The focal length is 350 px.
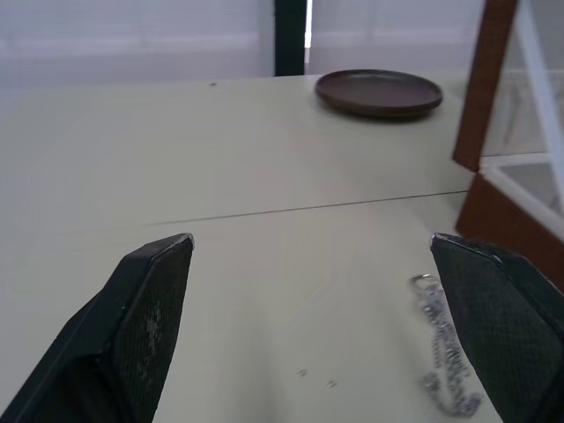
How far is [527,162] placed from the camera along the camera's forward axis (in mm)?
245

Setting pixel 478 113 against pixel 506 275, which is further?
pixel 478 113

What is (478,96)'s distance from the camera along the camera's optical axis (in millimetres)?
222

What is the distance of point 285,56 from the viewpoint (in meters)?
0.73

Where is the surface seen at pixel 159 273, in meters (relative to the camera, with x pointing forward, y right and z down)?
(0.075, -0.027, 0.014)

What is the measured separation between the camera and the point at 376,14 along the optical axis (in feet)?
2.52

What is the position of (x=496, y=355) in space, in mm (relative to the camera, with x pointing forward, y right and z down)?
(71, 44, 31)

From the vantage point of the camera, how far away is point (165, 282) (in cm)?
7.8

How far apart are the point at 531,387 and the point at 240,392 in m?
0.14

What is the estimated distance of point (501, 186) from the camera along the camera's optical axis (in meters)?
0.22

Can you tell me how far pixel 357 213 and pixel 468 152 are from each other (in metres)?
0.10

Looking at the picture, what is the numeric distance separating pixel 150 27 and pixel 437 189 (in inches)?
24.87

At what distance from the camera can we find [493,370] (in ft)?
0.24

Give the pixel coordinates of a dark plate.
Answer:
(379, 92)

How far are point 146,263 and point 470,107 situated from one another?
0.23m

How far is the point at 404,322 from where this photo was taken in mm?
203

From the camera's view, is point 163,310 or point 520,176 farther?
point 520,176

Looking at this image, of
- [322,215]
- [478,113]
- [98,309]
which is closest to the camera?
[98,309]
